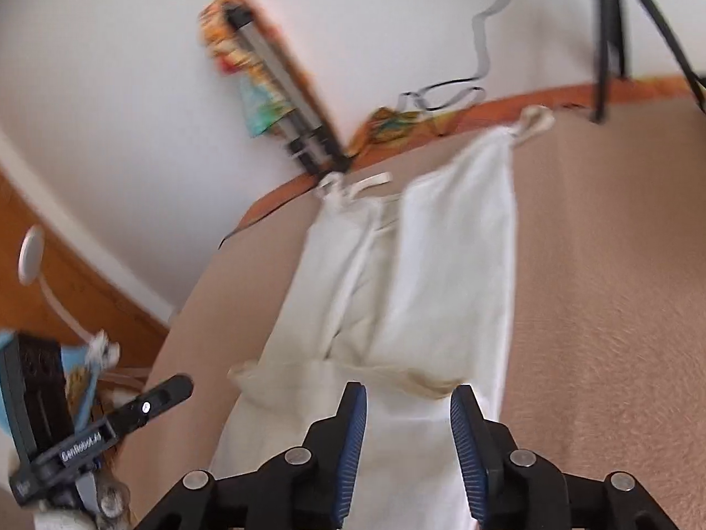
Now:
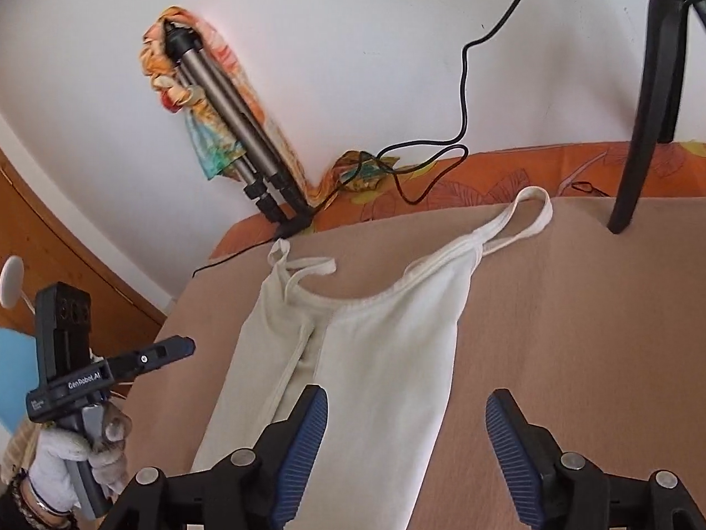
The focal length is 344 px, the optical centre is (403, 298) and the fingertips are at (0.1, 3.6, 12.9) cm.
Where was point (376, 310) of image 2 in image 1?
[443, 176]
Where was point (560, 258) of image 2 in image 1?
[565, 139]
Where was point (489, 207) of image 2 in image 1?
[507, 124]
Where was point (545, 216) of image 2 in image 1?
[548, 120]
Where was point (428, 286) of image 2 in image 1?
[481, 154]
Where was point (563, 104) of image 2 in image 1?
[547, 61]
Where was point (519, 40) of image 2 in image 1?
[510, 18]
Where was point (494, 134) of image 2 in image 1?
[500, 84]
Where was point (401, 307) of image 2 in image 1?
[464, 169]
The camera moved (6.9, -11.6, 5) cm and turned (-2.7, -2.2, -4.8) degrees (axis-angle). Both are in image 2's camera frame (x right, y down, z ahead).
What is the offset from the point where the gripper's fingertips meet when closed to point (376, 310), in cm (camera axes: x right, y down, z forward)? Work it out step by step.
Match in image 1: (443, 176)
Lens distortion: small
Without the rotation = (443, 176) rotated by (2.7, 2.2, 4.8) degrees = (468, 161)
Parallax in y = 161 − 310 = -149 px
Pixels from centre = 161 − 298 = -137 px
Depth = (focal length × move down − pixels from centre × move ahead) ÷ parallax = (344 × (-11.6) − (-137) × 5) ÷ (-149) = (-3990.4 − (-685)) ÷ (-149) = -3305.4 ÷ (-149) = 22.2 cm
Right of the camera = (x − centre x) × depth ÷ focal length = (376 − 403) × 22.2 ÷ 344 = -1.7 cm
Down from the camera = (y − centre y) × depth ÷ focal length = (310 − 298) × 22.2 ÷ 344 = 0.8 cm
From the fingertips = (right, down, depth) − fingertips = (-1.7, 0.8, 22.2) − (0.1, 3.6, 12.9) = (-1.8, -2.8, 9.3) cm
Between the fingers? no
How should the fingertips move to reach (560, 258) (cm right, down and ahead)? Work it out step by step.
Match in image 1: (565, 139)
Lens distortion: too large to triangulate
Depth ≈ 19.3 cm
Right of the camera ≈ 9.6 cm
Down from the camera ≈ -2.5 cm
From the fingertips = (right, down, depth) − fingertips = (9.6, -2.5, 19.3) − (0.1, 3.6, 12.9) = (9.5, -6.1, 6.4) cm
Between the fingers? no
